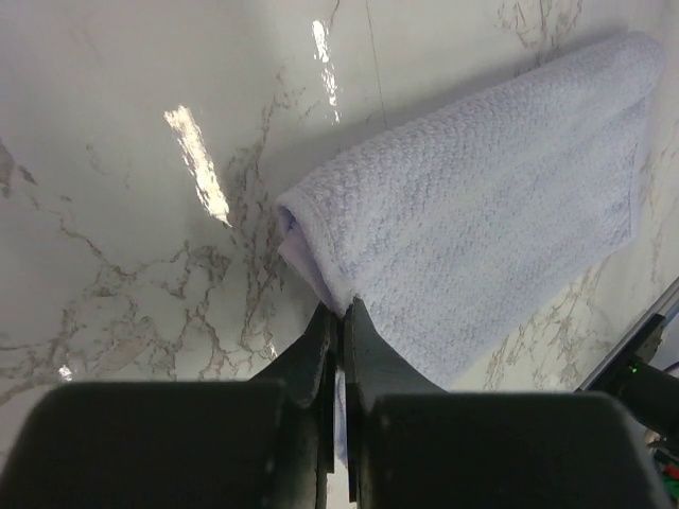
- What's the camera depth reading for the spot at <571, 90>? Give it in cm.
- approximately 18.1 cm
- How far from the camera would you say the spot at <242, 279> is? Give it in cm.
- approximately 13.9 cm
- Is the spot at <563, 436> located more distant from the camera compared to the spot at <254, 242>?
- no
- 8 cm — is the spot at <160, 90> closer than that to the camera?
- no
